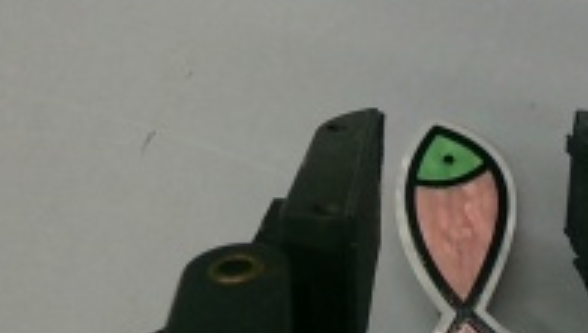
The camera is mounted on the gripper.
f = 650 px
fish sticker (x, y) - (469, 259)
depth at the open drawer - can't see any open drawer
